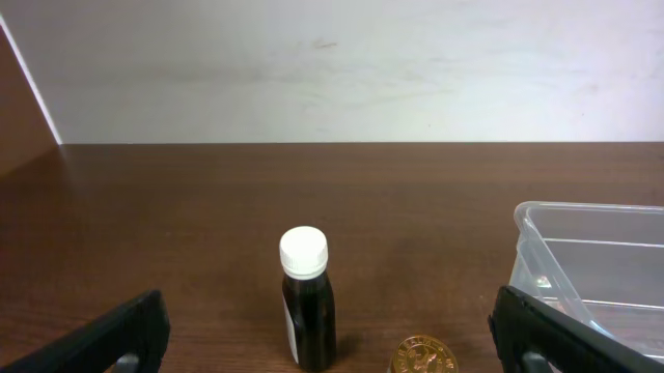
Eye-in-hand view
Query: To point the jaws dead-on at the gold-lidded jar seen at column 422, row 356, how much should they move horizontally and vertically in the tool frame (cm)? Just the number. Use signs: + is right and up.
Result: (5.6, -11.1)
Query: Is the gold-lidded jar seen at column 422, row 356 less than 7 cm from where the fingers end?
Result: No.
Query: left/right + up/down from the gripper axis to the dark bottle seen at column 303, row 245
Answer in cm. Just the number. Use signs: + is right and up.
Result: (-1.8, -5.1)
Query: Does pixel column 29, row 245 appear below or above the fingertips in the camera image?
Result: Above.
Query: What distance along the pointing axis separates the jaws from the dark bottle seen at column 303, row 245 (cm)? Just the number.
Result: 10.0
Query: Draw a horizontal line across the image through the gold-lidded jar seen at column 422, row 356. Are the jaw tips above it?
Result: Yes.
